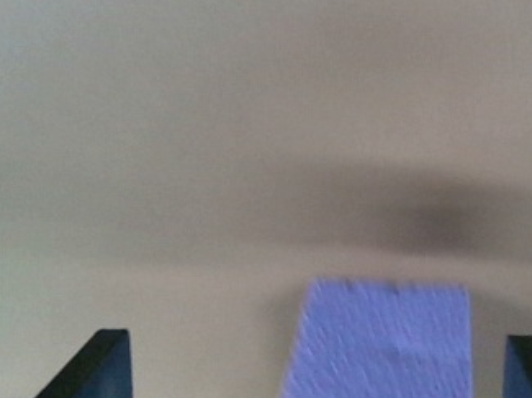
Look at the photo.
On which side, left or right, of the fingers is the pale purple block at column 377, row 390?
right
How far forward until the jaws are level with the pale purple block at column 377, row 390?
0.015 meters
